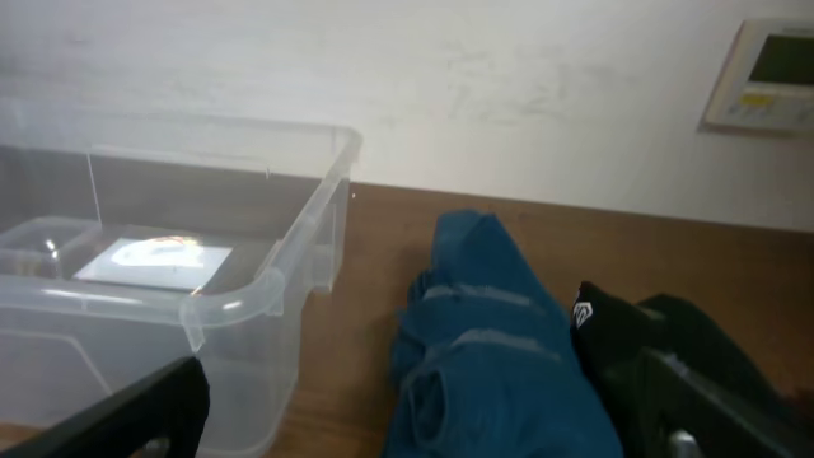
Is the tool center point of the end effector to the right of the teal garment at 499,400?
Nope.
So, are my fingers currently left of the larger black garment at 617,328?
Yep.
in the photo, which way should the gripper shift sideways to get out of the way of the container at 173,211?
Right.
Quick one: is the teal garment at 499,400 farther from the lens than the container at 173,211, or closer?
Closer.
